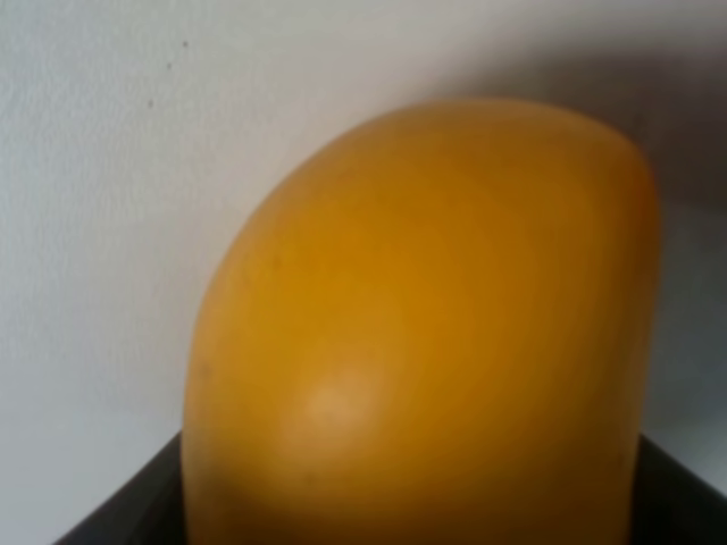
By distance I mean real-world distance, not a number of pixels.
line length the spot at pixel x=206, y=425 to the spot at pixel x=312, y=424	17 mm.
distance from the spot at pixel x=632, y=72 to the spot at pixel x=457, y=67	30 mm.
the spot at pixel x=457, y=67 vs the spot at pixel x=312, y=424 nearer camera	The spot at pixel x=312, y=424.
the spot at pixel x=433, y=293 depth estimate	70 mm.
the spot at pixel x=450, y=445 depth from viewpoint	70 mm.
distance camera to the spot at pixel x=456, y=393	70 mm.
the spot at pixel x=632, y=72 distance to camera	116 mm.
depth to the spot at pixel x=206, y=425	82 mm.
